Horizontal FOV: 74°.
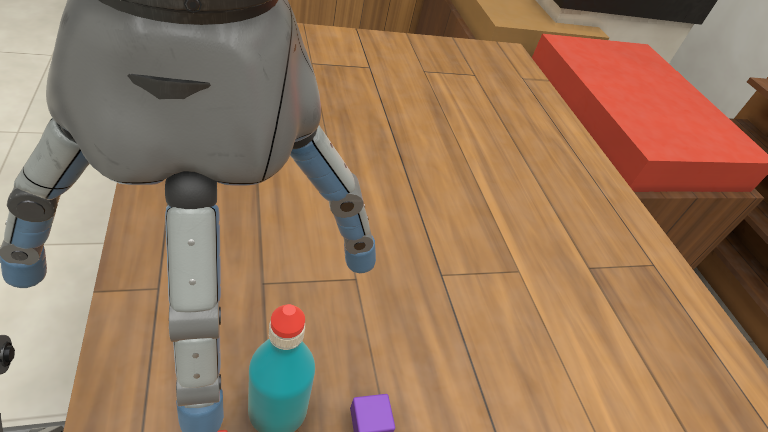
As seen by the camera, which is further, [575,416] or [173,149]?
[575,416]

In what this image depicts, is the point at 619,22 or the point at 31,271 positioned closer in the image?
the point at 31,271

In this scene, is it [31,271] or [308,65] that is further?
[31,271]

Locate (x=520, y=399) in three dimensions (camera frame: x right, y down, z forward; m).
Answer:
(0.185, 0.249, 0.693)

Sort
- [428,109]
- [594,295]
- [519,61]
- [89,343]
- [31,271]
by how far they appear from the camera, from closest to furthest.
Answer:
[31,271]
[89,343]
[594,295]
[428,109]
[519,61]

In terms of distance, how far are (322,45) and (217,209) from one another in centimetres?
119.0

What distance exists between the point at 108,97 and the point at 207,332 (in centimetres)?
7.6

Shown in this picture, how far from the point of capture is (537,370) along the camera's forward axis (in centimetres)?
73.0

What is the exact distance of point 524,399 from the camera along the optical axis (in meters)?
0.69

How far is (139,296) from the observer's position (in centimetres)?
68.9

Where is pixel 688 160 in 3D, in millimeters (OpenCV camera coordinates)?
(886, -161, 1483)

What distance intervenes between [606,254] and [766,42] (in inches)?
110.02

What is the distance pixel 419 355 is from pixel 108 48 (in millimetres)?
636

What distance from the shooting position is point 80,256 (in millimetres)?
1697

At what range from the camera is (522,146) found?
1127 mm

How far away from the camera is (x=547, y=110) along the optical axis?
1.26 m

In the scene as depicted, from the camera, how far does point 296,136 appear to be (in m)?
0.17

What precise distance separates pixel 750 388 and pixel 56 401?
62.02 inches

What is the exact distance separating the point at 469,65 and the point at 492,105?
7.21 inches

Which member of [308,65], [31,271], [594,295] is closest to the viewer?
[308,65]

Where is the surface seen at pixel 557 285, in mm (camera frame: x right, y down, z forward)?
(291, 116, 854)

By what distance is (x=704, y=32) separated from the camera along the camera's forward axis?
323.3cm

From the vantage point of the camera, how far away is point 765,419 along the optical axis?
74.8 centimetres
